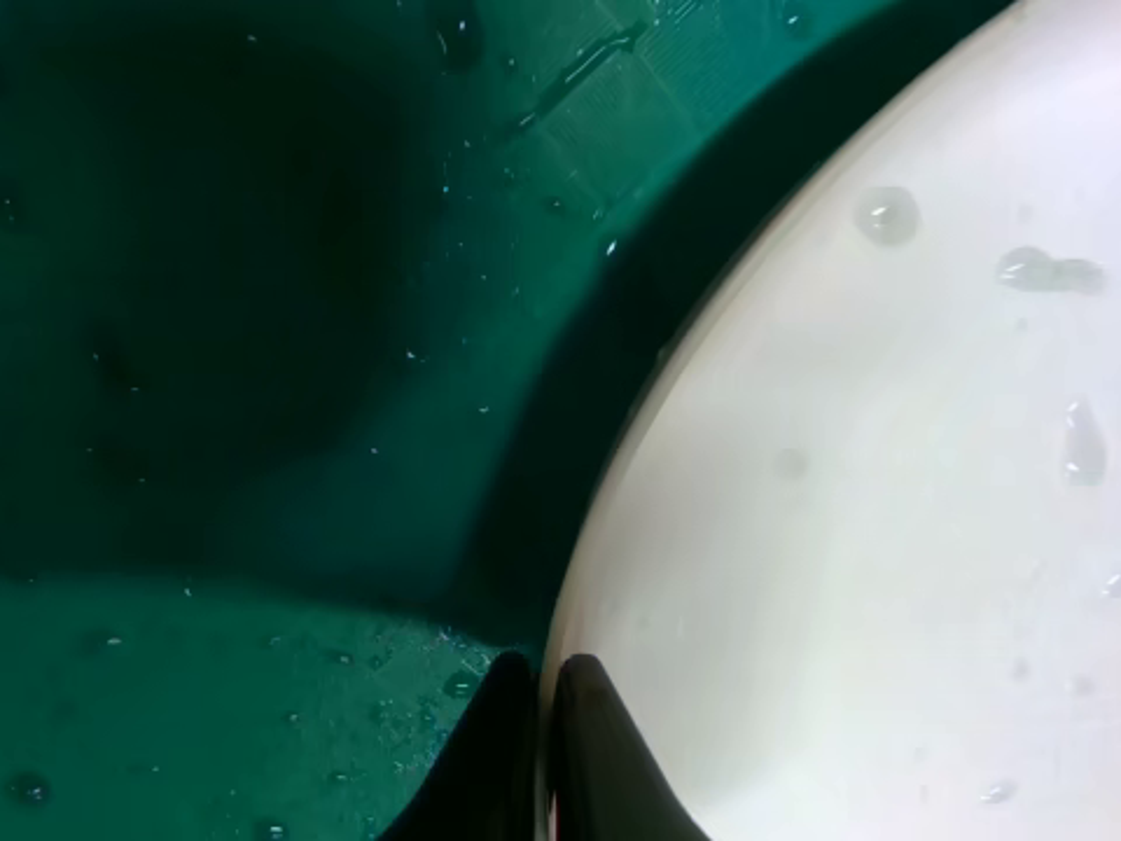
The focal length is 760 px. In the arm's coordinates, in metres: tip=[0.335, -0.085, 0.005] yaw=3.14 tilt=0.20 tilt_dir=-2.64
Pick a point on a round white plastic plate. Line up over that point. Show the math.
Round white plastic plate: at (923, 603)
Where the gripper would land: (526, 642)
Offset right in the picture ≈ 0.064 m
Offset up in the picture ≈ -0.003 m
Picture right, in the arm's axes = (cos(yaw), sin(yaw)) = (cos(3.14), sin(3.14)) = (-1.000, 0.002)
Picture up, in the arm's axes = (-sin(yaw), cos(yaw)) = (-0.002, -1.000)
Move = offset right × picture right + offset up × picture up = 0.064 × (-1.000, 0.002) + (-0.003) × (-0.002, -1.000) = (-0.064, 0.003) m
Target = tip + move = (0.335, -0.085) + (-0.064, 0.003) = (0.271, -0.082) m
Distance to move = √((-0.064)² + 0.003²) = 0.064 m
Already lined up (within 0.02 m)? 0.064 ≥ 0.02, so no
